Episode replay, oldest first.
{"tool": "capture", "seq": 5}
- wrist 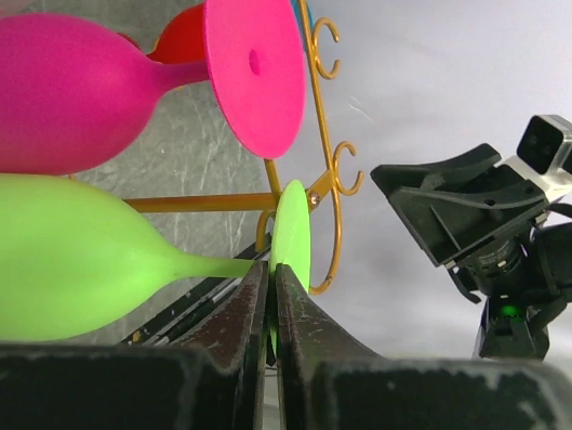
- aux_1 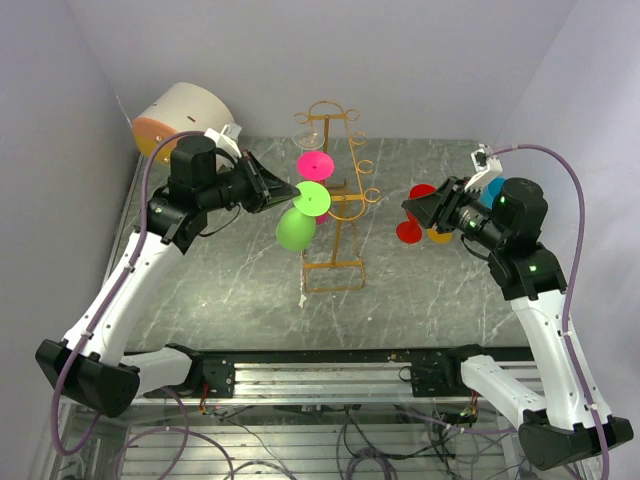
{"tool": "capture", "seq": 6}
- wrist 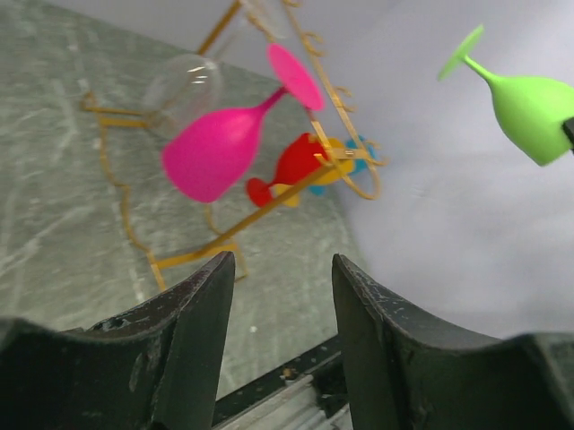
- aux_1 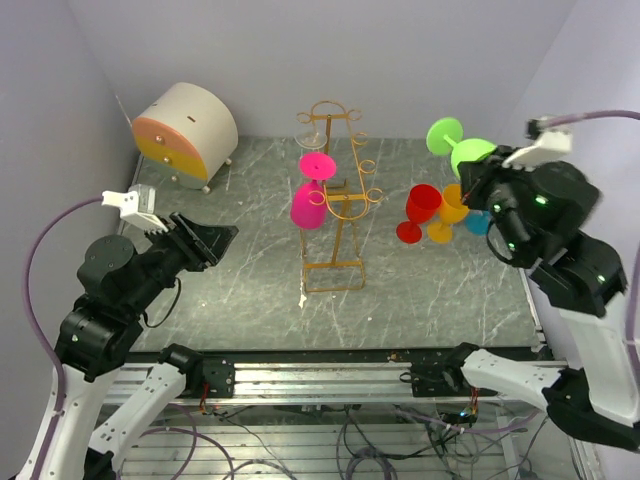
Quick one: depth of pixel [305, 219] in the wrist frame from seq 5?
About 0.189 meters
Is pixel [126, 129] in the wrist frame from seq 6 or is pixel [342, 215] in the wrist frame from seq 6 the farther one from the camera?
Pixel [342, 215] in the wrist frame from seq 6
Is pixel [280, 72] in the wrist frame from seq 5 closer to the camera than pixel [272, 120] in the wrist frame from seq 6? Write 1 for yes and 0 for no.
1
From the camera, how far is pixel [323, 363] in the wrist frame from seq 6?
About 0.672 meters
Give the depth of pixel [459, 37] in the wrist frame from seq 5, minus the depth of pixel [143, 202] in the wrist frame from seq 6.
0.113 meters
